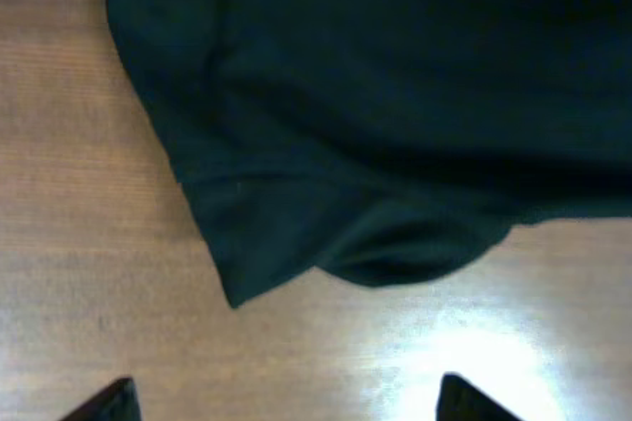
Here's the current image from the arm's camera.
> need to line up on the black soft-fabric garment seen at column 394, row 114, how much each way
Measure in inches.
Right by 2 in / up by 1 in.
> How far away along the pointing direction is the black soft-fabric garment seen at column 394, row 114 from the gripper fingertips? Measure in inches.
7 in.
